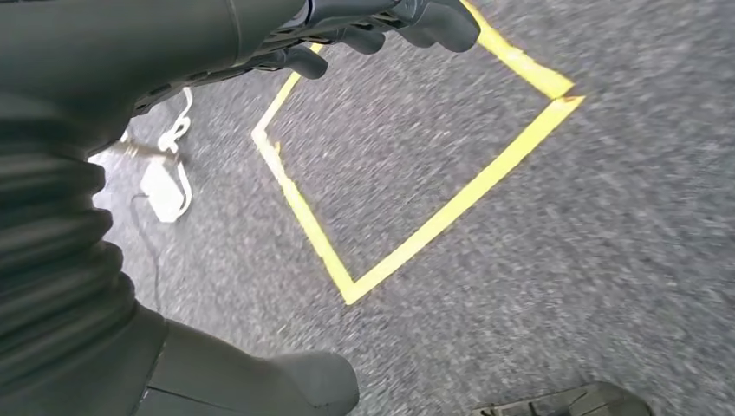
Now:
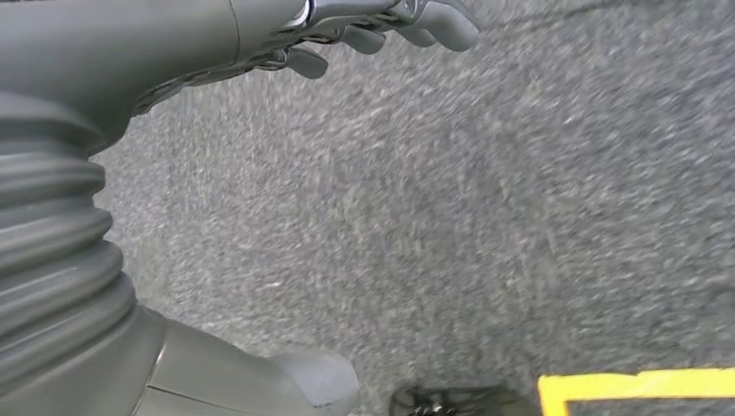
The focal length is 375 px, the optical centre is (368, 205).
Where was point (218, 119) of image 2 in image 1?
[224, 162]
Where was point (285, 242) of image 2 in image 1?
[308, 275]
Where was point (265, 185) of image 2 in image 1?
[280, 219]
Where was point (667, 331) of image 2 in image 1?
out of view
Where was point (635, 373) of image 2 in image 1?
out of view
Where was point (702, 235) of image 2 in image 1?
out of view
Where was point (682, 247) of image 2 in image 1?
out of view
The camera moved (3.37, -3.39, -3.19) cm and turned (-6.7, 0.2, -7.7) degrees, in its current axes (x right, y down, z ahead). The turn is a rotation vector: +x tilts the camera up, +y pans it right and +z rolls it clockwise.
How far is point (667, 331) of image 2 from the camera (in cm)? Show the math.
In image 1: out of view, so can't triangulate
Depth by eye ≈ 37.4 cm
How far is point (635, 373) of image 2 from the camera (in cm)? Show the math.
In image 1: out of view, so can't triangulate
Depth by eye ≈ 38.1 cm
